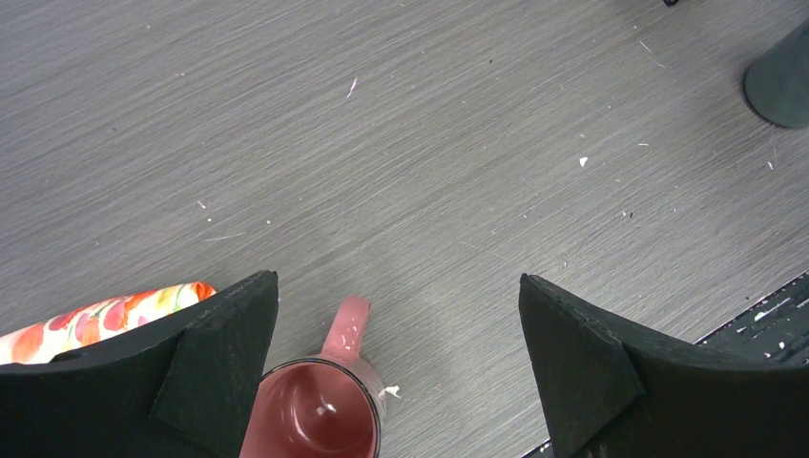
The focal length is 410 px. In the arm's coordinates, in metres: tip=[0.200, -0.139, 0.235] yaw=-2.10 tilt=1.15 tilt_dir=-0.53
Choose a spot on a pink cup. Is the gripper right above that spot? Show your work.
Pink cup: at (319, 405)
Spot straight below the gripper: (399, 320)
Error right in the picture ~ -0.067 m
Error up in the picture ~ -0.069 m
Picture right, in the arm's axes = (cos(yaw), sin(yaw)) = (cos(-2.10), sin(-2.10)) = (-0.505, -0.863)
Picture up, in the arm's axes = (-sin(yaw), cos(yaw)) = (0.863, -0.505)
Move = error right * picture right + error up * picture up = -0.067 * (-0.505, -0.863) + (-0.069) * (0.863, -0.505) = (-0.026, 0.093) m
Goal = tip + move = (0.200, -0.139) + (-0.026, 0.093) = (0.174, -0.046) m
Distance to move = sqrt((-0.026)**2 + 0.093**2) = 0.097 m
Lined up (within 0.02 m)? 0.097 >= 0.02, so no
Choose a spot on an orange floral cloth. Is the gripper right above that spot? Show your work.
Orange floral cloth: at (102, 320)
Spot straight below the gripper: (399, 320)
Error right in the picture ~ -0.233 m
Error up in the picture ~ -0.003 m
Picture right, in the arm's axes = (cos(yaw), sin(yaw)) = (cos(-2.10), sin(-2.10)) = (-0.505, -0.863)
Picture up, in the arm's axes = (-sin(yaw), cos(yaw)) = (0.863, -0.505)
Move = error right * picture right + error up * picture up = -0.233 * (-0.505, -0.863) + (-0.003) * (0.863, -0.505) = (0.115, 0.203) m
Goal = tip + move = (0.200, -0.139) + (0.115, 0.203) = (0.315, 0.064) m
Distance to move = sqrt(0.115**2 + 0.203**2) = 0.233 m
Lined up (within 0.02 m)? 0.233 >= 0.02, so no
